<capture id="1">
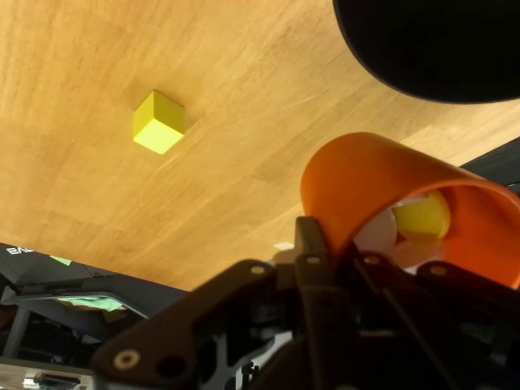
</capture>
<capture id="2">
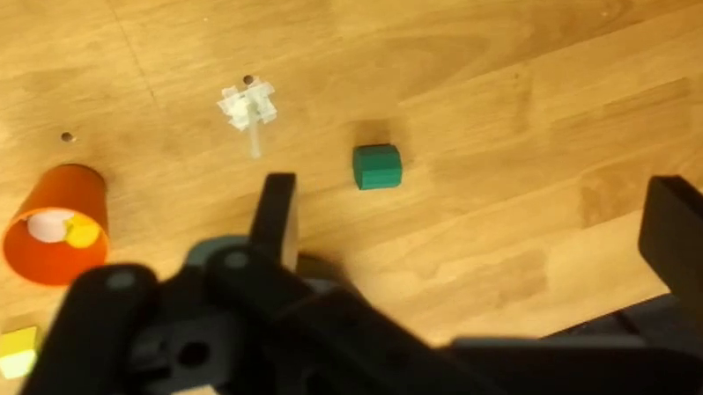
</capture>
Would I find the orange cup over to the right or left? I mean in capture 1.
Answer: Right
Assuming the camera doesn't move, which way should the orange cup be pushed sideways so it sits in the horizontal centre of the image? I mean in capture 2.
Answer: Right
